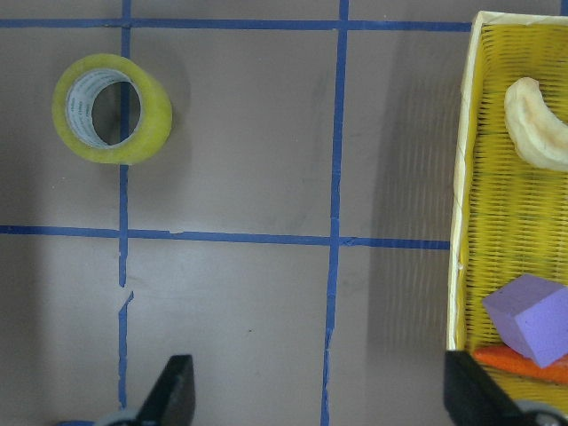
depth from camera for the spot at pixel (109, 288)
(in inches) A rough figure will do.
That's 19 in.
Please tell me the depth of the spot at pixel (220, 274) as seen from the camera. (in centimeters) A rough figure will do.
The spot at pixel (220, 274) sits about 48 cm away.
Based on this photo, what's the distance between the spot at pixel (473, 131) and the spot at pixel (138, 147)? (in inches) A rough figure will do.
It's about 13 in.
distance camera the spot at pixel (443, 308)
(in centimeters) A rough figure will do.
Looks like 46 cm.
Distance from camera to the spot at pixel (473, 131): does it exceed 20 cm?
yes
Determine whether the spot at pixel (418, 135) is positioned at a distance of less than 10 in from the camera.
no
